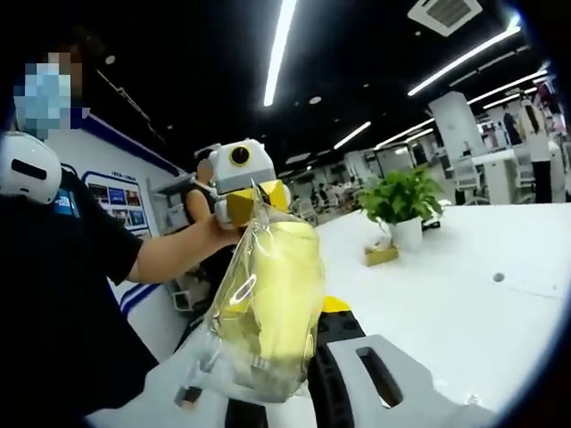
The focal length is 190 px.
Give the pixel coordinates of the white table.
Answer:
[464,294]

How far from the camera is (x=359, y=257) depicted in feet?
2.56

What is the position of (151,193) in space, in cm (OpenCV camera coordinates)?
(-183.8, -24.3, 207.6)

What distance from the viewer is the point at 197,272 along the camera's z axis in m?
1.70

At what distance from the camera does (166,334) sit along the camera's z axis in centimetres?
128.7

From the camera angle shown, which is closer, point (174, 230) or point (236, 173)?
point (236, 173)

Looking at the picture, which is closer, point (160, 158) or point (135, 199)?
point (135, 199)

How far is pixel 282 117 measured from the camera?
3.43 meters

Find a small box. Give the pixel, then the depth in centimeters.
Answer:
(381, 255), 63.6 centimeters

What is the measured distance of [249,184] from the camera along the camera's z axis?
214 mm

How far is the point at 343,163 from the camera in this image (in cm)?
520.9

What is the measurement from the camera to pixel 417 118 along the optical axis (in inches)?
154.04

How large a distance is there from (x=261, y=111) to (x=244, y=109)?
362mm

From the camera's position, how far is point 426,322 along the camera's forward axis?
10.75 inches

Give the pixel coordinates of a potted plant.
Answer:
[406,201]

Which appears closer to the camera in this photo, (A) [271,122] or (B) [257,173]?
(B) [257,173]

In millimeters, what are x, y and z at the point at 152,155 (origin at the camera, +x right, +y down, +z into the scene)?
(-2102, -866, 2308)

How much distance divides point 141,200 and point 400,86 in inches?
199.21

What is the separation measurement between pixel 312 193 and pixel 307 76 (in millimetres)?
3496

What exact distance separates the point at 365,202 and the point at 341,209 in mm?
4489
